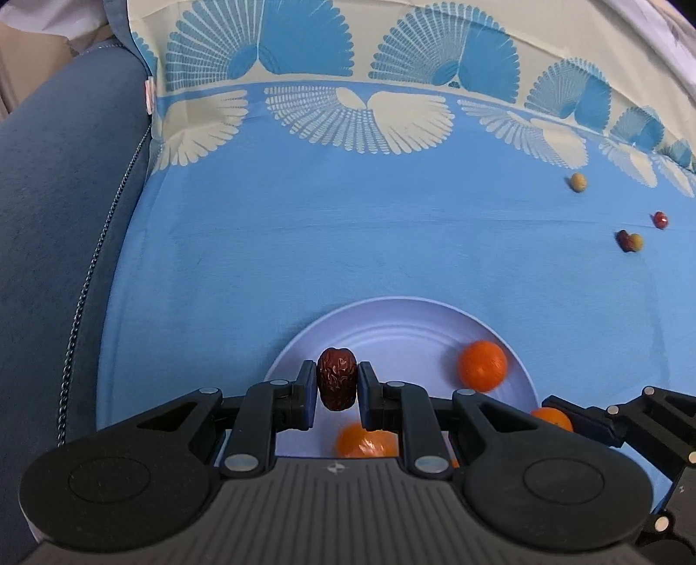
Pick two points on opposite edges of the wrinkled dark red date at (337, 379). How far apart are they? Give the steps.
Actual size ≈ 2.8 cm
Opposite edges: (337, 348), (337, 411)
Size in the image = 411 - 348 = 63 px
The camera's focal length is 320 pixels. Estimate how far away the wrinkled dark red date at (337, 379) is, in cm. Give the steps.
Distance = focal length · actual size / size in the image = 320 · 2.8 / 63 = 14.2 cm
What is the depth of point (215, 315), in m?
0.248
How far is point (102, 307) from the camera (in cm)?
22.3
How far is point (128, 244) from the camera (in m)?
0.262
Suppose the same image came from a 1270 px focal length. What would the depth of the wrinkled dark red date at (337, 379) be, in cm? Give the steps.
Distance = focal length · actual size / size in the image = 1270 · 2.8 / 63 = 56.4 cm
